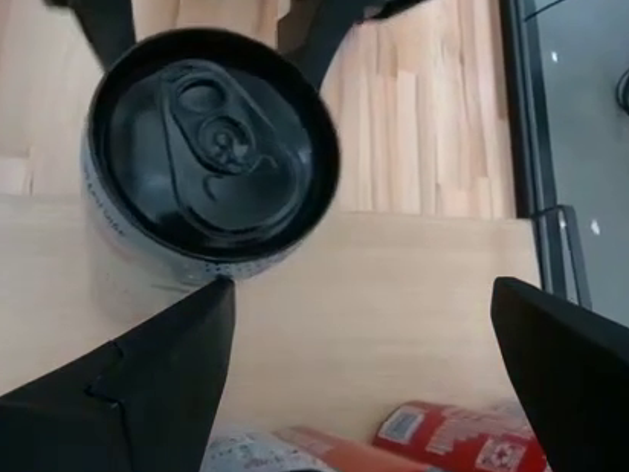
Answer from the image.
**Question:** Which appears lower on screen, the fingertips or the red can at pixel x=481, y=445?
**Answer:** the red can at pixel x=481, y=445

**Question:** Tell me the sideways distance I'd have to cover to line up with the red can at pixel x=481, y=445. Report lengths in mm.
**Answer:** right: 54 mm

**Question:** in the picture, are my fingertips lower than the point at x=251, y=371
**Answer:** no

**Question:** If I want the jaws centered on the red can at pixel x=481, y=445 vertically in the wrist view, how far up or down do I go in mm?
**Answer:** down: 105 mm

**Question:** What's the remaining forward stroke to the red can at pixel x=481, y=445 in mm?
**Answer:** about 60 mm

